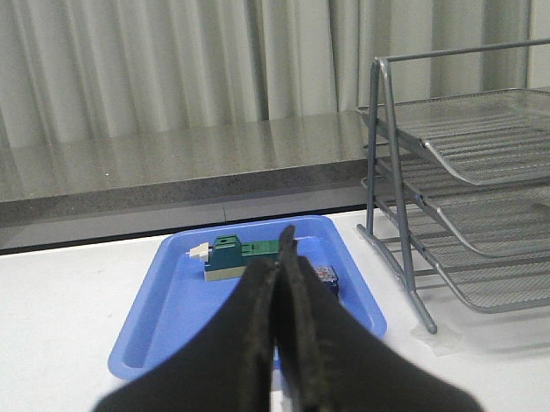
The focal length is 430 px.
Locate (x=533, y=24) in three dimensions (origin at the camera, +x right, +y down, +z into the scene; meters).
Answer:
(0.730, -0.514, 1.206)

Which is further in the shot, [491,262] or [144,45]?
[144,45]

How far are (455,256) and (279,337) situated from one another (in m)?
0.510

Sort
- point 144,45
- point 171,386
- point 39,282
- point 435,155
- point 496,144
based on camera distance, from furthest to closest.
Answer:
point 144,45 → point 39,282 → point 496,144 → point 435,155 → point 171,386

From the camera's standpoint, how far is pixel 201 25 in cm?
110.6

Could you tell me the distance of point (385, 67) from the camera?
17.98 inches

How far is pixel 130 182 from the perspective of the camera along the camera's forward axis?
0.721 metres

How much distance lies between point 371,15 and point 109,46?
70.5cm

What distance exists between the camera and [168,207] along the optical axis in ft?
2.354

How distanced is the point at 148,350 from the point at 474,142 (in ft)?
1.414

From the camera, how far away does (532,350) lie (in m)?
0.403

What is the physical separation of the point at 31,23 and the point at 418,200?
1.090 metres

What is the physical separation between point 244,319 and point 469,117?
2.161 ft

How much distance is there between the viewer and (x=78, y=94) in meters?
1.170

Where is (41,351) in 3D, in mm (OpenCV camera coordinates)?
(-245, 152, 465)

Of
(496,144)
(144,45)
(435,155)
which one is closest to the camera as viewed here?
(435,155)

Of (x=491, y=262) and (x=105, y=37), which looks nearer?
(x=491, y=262)

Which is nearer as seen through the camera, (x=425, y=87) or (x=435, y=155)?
(x=435, y=155)

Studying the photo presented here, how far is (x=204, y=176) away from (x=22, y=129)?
0.726 m

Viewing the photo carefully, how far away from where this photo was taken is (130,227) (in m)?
0.725

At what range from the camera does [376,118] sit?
53.0 cm

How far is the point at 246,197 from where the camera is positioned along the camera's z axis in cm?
72.3

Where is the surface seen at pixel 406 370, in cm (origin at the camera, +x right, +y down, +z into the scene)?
(2.0, 2.5, 6.7)
